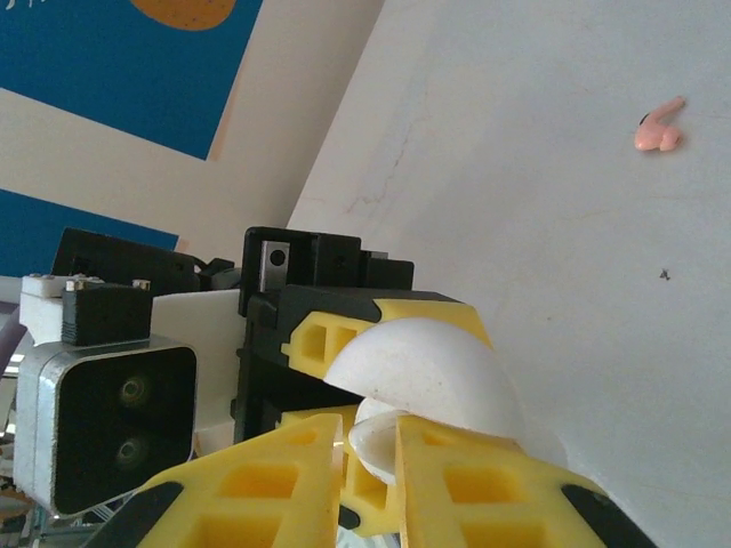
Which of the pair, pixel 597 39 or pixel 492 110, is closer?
pixel 597 39

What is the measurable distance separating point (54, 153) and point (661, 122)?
2.130ft

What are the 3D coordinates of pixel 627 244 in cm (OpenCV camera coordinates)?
(15.1, -1.7, 25.4)

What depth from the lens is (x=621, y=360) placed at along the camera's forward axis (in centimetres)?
24.4

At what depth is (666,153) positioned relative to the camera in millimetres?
248

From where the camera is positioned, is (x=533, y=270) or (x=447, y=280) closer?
(x=533, y=270)

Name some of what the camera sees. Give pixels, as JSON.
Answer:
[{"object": "domed lid", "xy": [428, 370]}]

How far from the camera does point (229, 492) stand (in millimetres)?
67

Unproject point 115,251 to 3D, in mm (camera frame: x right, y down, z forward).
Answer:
(-124, -11, 223)

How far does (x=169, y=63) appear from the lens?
571mm

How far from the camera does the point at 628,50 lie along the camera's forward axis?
281mm

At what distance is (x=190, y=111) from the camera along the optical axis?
0.606 m

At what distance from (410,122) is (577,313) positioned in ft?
0.910

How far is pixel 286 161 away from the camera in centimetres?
69.4

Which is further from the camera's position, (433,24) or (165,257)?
(433,24)

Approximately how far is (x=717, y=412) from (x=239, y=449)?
0.228 m

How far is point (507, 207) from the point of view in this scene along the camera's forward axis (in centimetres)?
33.3

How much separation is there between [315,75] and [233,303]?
0.567m
